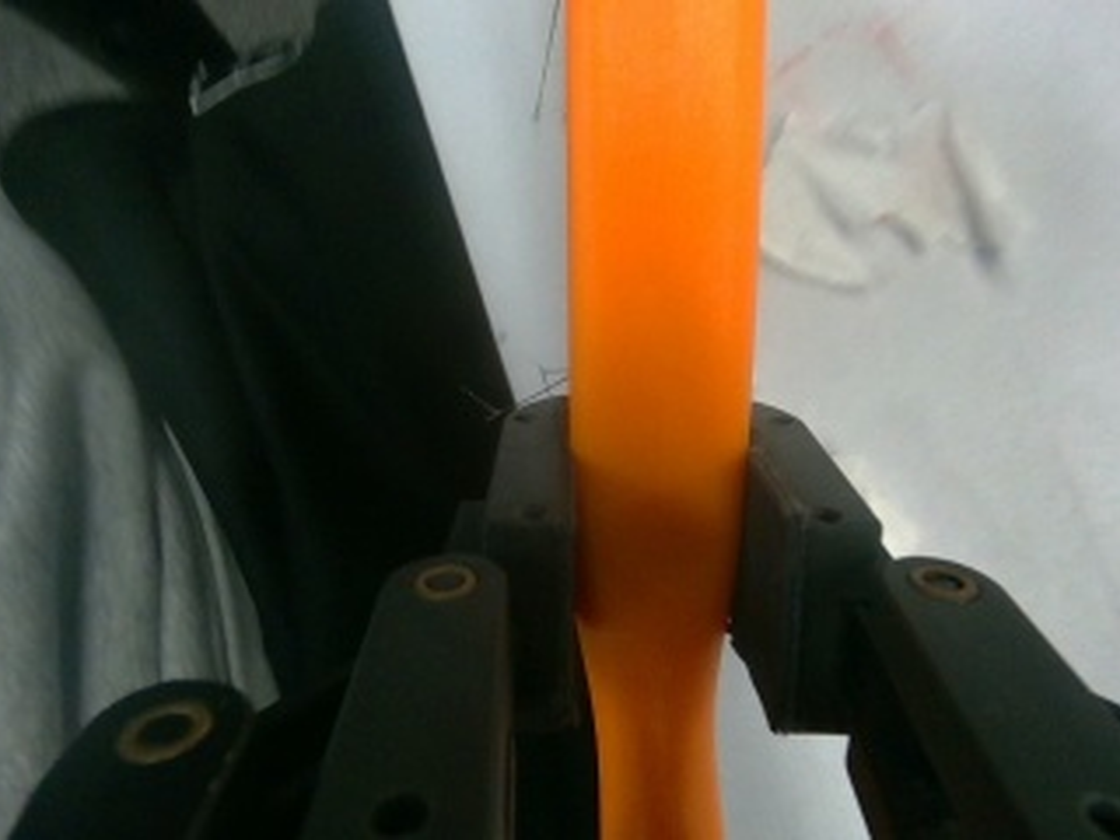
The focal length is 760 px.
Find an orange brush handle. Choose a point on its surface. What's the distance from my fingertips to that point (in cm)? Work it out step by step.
Where the fingertips would meet: at (639, 463), depth ≈ 11.2 cm
Orange brush handle: at (666, 54), depth ≈ 7.8 cm
Ahead = object depth − fingertip depth = 7.8 − 11.2 = -3.4 cm
Right of the fingertips ≈ 0.0 cm
Down from the fingertips ≈ -4.4 cm
Straight-line distance = √(ahead² + right² + down²) = √((-3.4)² + 0.0² + (-4.4)²) = 5.6 cm
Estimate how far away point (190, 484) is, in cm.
27.4
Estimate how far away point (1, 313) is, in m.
0.251
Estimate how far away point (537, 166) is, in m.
0.187
